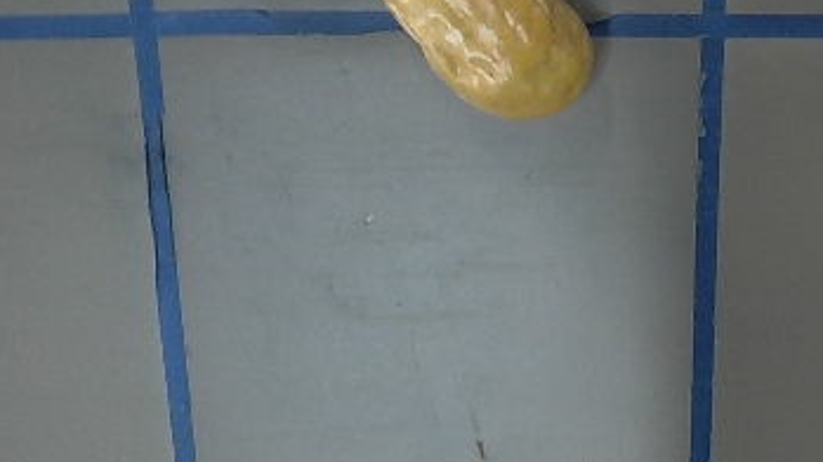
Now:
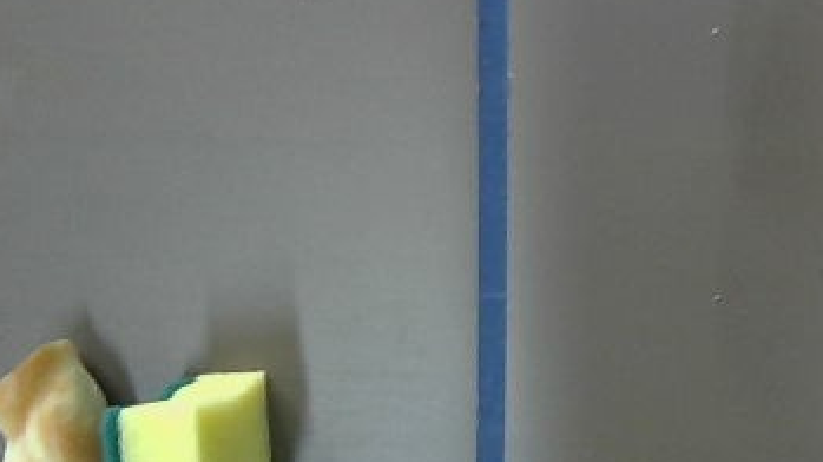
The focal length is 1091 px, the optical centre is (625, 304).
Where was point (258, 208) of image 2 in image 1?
out of view
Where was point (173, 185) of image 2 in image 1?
out of view
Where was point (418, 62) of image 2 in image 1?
out of view
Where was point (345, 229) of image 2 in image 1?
out of view
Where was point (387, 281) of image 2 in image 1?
out of view
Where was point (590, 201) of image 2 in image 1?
out of view
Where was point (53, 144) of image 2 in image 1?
out of view
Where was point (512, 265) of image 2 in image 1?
out of view
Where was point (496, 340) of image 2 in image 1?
out of view
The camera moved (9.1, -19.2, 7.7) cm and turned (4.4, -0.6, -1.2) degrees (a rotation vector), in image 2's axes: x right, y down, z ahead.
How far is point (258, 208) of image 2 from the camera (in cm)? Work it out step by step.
Same point in image 1: out of view, so can't triangulate
Depth: about 35.6 cm
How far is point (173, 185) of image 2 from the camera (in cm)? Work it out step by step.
Same point in image 1: out of view, so can't triangulate
Depth: about 35.5 cm
